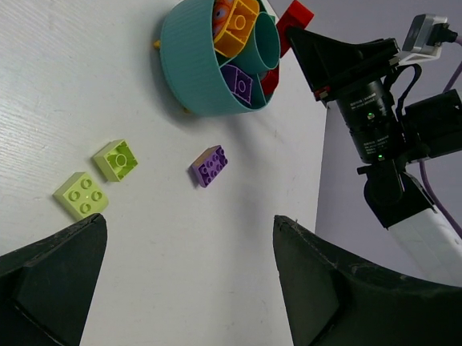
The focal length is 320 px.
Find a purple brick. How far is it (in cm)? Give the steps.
Position in the image: (238, 83)
Edge pixels: (222, 66), (251, 95)
Span in the image = sqrt((251 - 222)^2 + (95 - 66)^2) = 41 px
Actual span: about 4.9 cm
Distance from the camera = focal length * actual span / span in the image = 320 * 4.9 / 41 = 38.2 cm
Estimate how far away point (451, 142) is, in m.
0.356
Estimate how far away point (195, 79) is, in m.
0.344
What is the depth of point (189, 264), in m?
0.432
